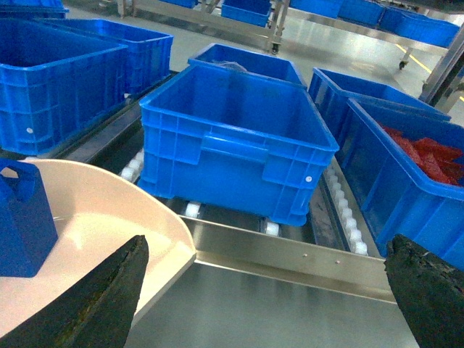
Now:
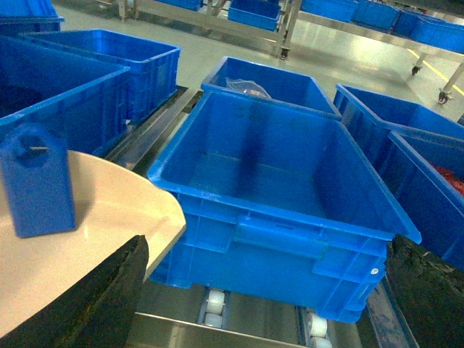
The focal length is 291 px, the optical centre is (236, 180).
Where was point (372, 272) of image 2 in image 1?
[307, 179]
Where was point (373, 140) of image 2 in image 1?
[337, 108]
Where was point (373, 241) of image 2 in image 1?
[304, 149]
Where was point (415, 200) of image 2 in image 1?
[361, 148]
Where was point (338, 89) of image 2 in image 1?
[314, 71]
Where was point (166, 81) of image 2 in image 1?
[160, 65]
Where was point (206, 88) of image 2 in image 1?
[192, 62]
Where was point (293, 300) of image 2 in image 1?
[252, 208]
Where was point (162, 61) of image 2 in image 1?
[156, 44]
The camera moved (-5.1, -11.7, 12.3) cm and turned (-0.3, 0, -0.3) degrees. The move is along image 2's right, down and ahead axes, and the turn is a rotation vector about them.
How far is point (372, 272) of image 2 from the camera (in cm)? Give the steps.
Same point in image 1: (307, 179)
Lens distortion: small
Corrected for the turn = (307, 179) rotated by (0.3, 0, 0.3) degrees = (307, 178)
Parallax in y = 178 - 272 = -94 px
Pixels from centre = 178 - 180 = -2 px
Depth = (focal length * move down - pixels from centre * move ahead) / parallax = (291 * (-11.7) - (-2) * 12.3) / (-94) = (-3404.7 - (-24.6)) / (-94) = -3380.1 / (-94) = 36.0 cm
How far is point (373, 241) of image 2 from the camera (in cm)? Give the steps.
Same point in image 1: (304, 149)
Lens distortion: small
Corrected for the turn = (304, 149) rotated by (0.3, 0, 0.3) degrees = (304, 148)
Parallax in y = 148 - 241 = -93 px
Pixels from centre = 148 - 180 = -32 px
Depth = (focal length * move down - pixels from centre * move ahead) / parallax = (291 * (-11.7) - (-32) * 12.3) / (-93) = (-3404.7 - (-393.6)) / (-93) = -3011.1 / (-93) = 32.4 cm
